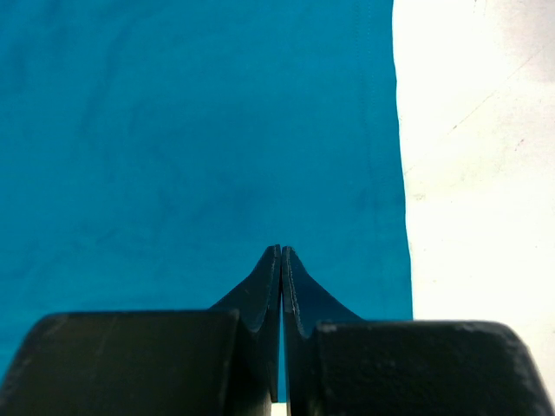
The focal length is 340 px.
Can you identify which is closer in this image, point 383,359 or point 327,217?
point 383,359

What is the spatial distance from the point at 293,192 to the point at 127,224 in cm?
10.9

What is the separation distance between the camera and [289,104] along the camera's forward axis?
20.4 centimetres

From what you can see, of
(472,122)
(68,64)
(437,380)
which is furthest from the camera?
(472,122)

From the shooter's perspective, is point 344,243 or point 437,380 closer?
point 437,380

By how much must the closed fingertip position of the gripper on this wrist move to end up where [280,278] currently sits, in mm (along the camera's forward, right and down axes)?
(-42, 0, 3)

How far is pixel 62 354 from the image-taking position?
0.103ft

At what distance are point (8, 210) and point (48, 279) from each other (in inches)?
1.99

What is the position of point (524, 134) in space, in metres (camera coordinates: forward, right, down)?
(0.223, 0.158, -0.052)

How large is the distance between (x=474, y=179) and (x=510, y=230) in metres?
0.05

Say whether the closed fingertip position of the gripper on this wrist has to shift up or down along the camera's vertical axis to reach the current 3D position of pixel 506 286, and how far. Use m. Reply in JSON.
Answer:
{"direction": "down", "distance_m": 0.038}

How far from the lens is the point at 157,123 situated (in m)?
0.20

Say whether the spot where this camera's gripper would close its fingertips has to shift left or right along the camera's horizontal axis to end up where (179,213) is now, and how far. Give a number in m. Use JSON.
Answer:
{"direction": "left", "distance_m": 0.066}

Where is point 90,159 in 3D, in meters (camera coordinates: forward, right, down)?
(0.205, -0.118, -0.033)

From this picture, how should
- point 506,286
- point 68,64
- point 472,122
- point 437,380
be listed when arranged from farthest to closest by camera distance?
1. point 506,286
2. point 472,122
3. point 68,64
4. point 437,380

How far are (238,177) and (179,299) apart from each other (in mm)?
97

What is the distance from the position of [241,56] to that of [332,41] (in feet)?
0.17

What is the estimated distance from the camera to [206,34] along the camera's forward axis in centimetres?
19.0

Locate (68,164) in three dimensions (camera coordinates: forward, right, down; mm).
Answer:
(205, -131, -30)

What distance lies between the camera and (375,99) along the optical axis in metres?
0.21

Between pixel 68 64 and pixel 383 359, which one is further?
pixel 68 64

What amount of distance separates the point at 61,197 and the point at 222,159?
10.3cm

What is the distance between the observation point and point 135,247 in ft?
0.73

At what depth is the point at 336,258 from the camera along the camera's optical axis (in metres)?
0.24

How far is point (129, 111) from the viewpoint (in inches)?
7.83

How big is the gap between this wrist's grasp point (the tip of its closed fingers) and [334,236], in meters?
0.09

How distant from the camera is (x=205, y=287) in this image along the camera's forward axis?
23.7 centimetres
